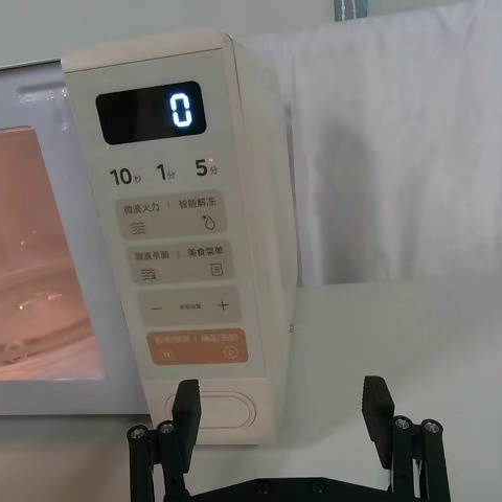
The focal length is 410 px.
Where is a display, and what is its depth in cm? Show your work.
Position in the image: (159, 112)
Opposite edges: (100, 120), (203, 106)
Size in pixels = sqrt((203 - 100)^2 + (120 - 106)^2) = 104 px
Real size ≈ 5.1 cm
Depth = focal length * real size / size in pixels = 410 * 5.1 / 104 = 20.1 cm
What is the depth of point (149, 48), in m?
0.187
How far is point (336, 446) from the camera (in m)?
0.272
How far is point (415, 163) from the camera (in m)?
0.521
